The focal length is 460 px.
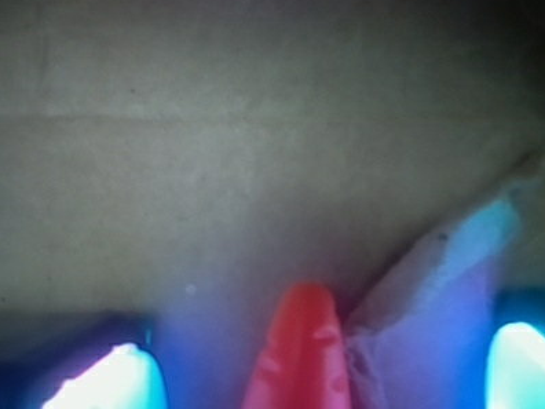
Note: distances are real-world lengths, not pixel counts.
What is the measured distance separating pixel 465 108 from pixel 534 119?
0.01m

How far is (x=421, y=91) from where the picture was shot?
0.203ft

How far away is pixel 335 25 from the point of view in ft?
0.20

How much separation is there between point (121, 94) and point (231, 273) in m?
0.03

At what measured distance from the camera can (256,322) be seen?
2.58 inches

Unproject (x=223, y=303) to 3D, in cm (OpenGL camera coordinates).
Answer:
(-0.7, -1.4, -6.5)

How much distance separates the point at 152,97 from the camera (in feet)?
0.20

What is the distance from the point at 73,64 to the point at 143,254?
0.03 meters

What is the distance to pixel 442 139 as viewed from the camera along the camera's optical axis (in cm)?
6.3

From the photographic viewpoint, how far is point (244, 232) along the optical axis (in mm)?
64

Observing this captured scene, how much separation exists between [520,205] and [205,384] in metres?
0.05

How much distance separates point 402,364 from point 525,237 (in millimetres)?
26

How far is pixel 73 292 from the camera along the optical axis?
6.4 cm

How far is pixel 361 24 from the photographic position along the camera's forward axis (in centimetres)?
6.0

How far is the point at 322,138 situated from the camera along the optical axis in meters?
0.06

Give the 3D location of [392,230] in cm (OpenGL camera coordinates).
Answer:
(1.7, -0.4, -6.4)

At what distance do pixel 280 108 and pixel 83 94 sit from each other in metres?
0.03

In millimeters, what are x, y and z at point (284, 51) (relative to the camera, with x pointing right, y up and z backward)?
(1, 21, -61)
